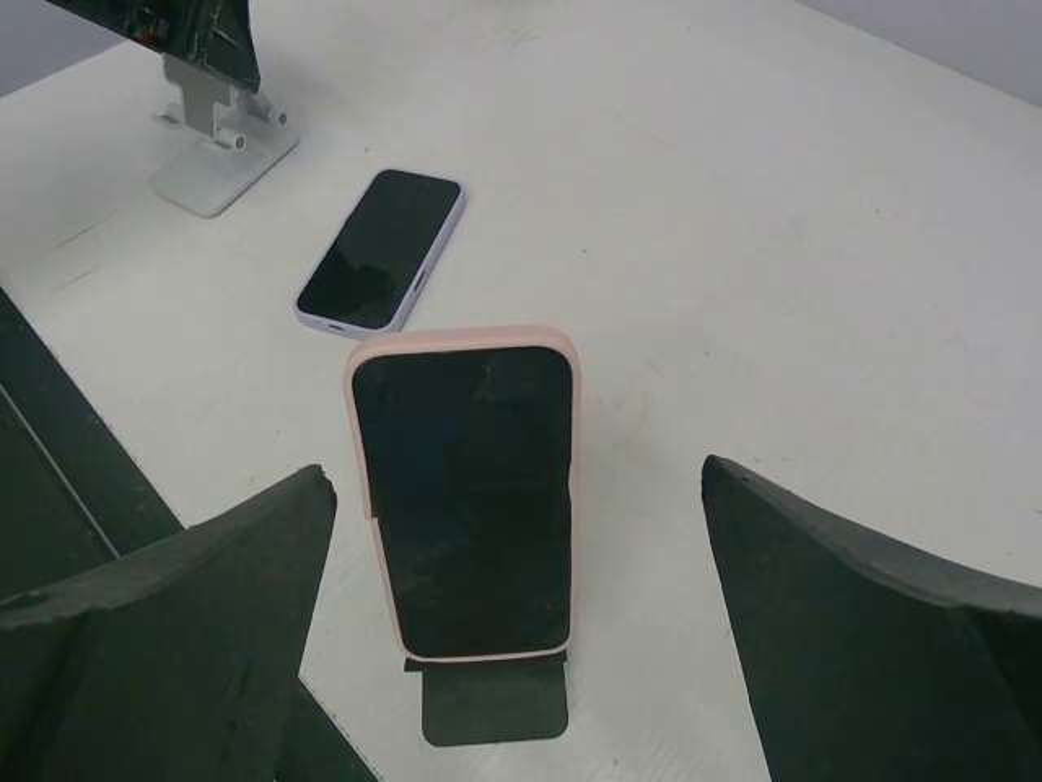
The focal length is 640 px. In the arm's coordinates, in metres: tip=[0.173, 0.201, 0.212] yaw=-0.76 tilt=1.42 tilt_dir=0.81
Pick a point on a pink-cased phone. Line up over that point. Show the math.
Pink-cased phone: pixel (494, 338)
Where the gripper would land: (523, 593)
Error right in the image ~ -0.008 m
Error up in the image ~ 0.053 m
Image right, in the arm's axes = (cos(yaw), sin(yaw)) = (cos(-0.76), sin(-0.76)) = (0.725, -0.689)
Image up, in the arm's axes = (-sin(yaw), cos(yaw)) = (0.689, 0.725)
Move = error right * image right + error up * image up = -0.008 * (0.725, -0.689) + 0.053 * (0.689, 0.725) = (0.031, 0.044) m
Goal = tip + move = (0.173, 0.201) + (0.031, 0.044) = (0.204, 0.245) m
Length of the move = sqrt(0.031**2 + 0.044**2) = 0.054 m
Lined up before moving (within 0.02 m)? 0.054 >= 0.02, so no
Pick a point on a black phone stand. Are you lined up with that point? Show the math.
Black phone stand: pixel (494, 701)
Where the gripper would land: (523, 593)
Error right in the image ~ -0.015 m
Error up in the image ~ -0.029 m
Image right, in the arm's axes = (cos(yaw), sin(yaw)) = (cos(-0.76), sin(-0.76)) = (0.725, -0.689)
Image up, in the arm's axes = (-sin(yaw), cos(yaw)) = (0.689, 0.725)
Move = error right * image right + error up * image up = -0.015 * (0.725, -0.689) + (-0.029) * (0.689, 0.725) = (-0.031, -0.011) m
Goal = tip + move = (0.173, 0.201) + (-0.031, -0.011) = (0.142, 0.190) m
Length of the move = sqrt((-0.031)**2 + (-0.011)**2) = 0.033 m
Lined up (within 0.02 m)? 0.033 >= 0.02, so no
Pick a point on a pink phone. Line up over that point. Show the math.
Pink phone: pixel (464, 416)
Where the gripper would land: (523, 593)
Error right in the image ~ -0.017 m
Error up in the image ~ 0.039 m
Image right, in the arm's axes = (cos(yaw), sin(yaw)) = (cos(-0.76), sin(-0.76)) = (0.725, -0.689)
Image up, in the arm's axes = (-sin(yaw), cos(yaw)) = (0.689, 0.725)
Move = error right * image right + error up * image up = -0.017 * (0.725, -0.689) + 0.039 * (0.689, 0.725) = (0.015, 0.040) m
Goal = tip + move = (0.173, 0.201) + (0.015, 0.040) = (0.188, 0.241) m
Length of the move = sqrt(0.015**2 + 0.040**2) = 0.043 m
Lined up before moving (within 0.02 m)? 0.043 >= 0.02, so no
